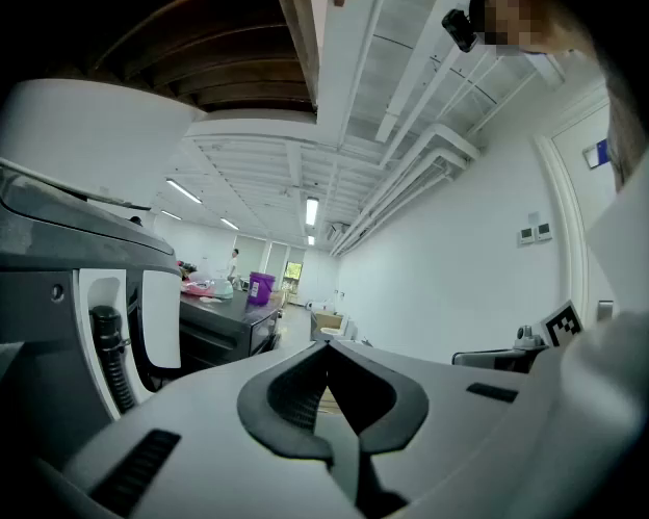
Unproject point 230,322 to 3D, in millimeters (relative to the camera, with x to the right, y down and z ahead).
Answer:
(-323, 217, 470)

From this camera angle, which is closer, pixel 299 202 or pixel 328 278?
pixel 299 202

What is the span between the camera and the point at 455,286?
1049 millimetres

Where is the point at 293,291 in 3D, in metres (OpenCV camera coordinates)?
(-0.902, 0.949, 4.512)

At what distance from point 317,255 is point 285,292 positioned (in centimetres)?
147.6

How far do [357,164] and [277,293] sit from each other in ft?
12.64

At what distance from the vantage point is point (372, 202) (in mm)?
2010

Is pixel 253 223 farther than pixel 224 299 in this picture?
Yes

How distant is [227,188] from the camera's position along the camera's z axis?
2972 mm

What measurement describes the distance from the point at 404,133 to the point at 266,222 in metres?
4.10

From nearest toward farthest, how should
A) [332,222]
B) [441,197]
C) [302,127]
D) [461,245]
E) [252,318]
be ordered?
[252,318]
[461,245]
[302,127]
[441,197]
[332,222]

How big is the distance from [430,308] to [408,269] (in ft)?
1.91

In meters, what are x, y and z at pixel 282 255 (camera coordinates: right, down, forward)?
(-1.263, -0.127, 4.624)

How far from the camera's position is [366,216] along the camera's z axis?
2.56 meters

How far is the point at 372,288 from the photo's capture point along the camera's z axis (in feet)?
8.44

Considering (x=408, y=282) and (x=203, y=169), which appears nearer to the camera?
(x=408, y=282)

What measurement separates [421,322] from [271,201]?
3.62 m

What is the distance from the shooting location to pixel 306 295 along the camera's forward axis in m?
4.53

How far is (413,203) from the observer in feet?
6.10

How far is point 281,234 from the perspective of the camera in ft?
14.90

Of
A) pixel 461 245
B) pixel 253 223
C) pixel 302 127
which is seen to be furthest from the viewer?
pixel 253 223

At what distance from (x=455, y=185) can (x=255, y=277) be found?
183.4 cm

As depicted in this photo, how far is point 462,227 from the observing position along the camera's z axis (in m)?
1.06
